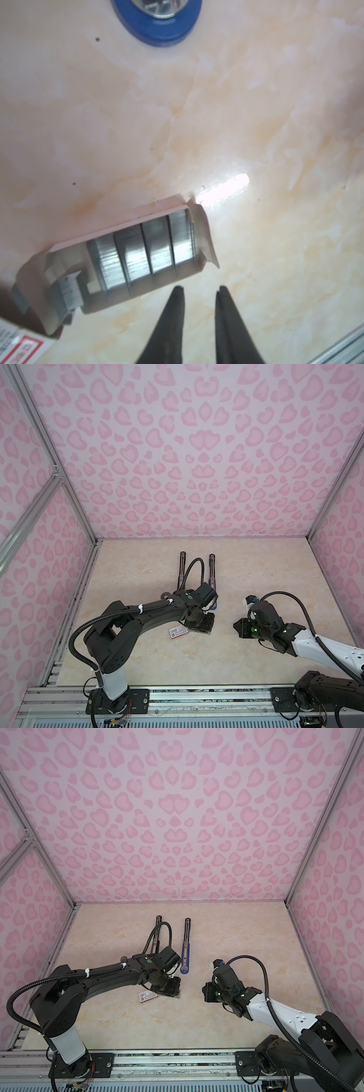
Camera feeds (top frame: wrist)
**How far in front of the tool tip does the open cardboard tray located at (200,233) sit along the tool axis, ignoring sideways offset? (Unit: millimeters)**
34

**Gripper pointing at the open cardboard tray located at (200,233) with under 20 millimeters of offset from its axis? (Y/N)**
Y.

